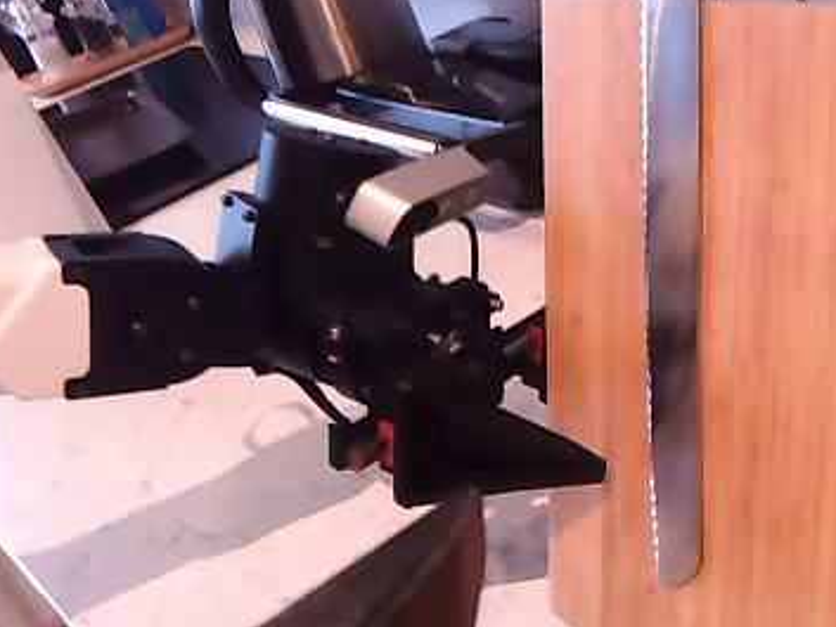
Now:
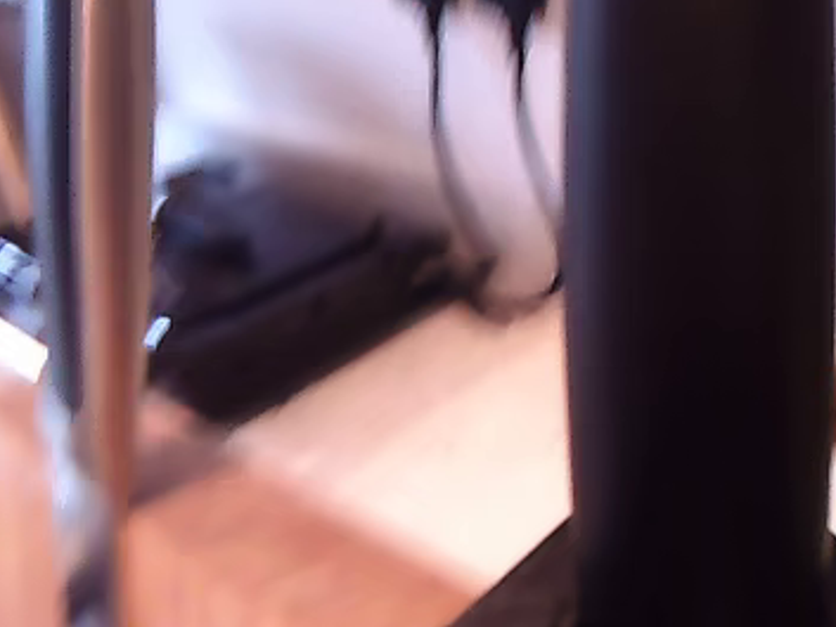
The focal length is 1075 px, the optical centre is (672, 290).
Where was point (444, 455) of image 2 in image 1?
hidden
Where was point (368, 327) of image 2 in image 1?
hidden
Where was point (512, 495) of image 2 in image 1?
hidden
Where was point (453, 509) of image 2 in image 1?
hidden
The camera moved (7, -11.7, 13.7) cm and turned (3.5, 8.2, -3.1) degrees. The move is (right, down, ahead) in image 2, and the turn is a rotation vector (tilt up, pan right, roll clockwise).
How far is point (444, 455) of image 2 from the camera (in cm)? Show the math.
In image 1: hidden, so can't triangulate
Depth by eye ≈ 65.4 cm
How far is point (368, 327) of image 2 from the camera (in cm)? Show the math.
In image 1: hidden, so can't triangulate
Depth by eye ≈ 75.6 cm
